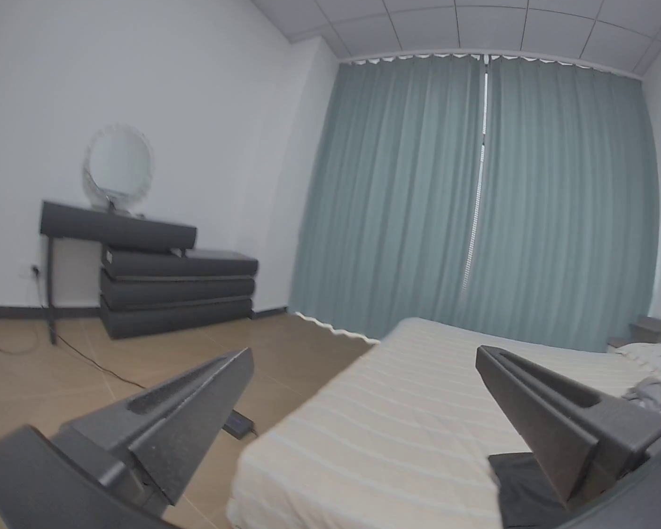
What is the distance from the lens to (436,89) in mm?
1804

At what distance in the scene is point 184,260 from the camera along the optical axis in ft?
5.251

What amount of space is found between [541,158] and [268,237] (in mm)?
2464

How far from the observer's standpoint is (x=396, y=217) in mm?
2027

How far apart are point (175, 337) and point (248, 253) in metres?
0.995

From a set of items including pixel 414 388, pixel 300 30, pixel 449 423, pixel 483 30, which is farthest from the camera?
pixel 300 30

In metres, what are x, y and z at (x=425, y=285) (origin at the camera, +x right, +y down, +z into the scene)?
(0.767, 0.184, 1.904)

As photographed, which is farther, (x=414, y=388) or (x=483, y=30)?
(x=483, y=30)

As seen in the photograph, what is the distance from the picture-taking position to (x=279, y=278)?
243.3cm

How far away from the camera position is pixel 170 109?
1478 millimetres

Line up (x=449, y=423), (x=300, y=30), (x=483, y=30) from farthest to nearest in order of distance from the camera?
(x=300, y=30)
(x=483, y=30)
(x=449, y=423)

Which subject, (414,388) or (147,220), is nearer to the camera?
(414,388)

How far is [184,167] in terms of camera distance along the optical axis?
175.0cm

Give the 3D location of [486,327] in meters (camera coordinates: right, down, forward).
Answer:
(1.197, 0.526, 1.661)

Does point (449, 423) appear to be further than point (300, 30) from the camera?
No

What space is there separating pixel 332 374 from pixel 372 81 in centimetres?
275.8

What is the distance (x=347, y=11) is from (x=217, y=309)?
2845 millimetres

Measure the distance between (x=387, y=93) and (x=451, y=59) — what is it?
0.762 meters

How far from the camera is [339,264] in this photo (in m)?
2.308

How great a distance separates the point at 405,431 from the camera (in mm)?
532

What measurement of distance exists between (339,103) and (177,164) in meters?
1.771

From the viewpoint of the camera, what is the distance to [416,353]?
3.381ft

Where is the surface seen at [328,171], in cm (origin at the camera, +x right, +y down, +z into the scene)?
(-3.6, -94.6, 238.8)
